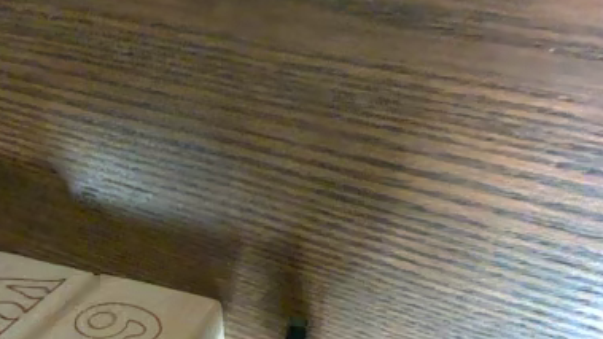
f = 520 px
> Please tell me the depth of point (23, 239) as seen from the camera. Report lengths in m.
0.113 m.
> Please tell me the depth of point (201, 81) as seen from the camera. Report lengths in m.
0.088 m.
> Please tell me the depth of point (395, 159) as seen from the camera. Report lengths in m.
0.084 m.
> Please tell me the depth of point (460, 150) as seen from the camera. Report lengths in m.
0.081 m.
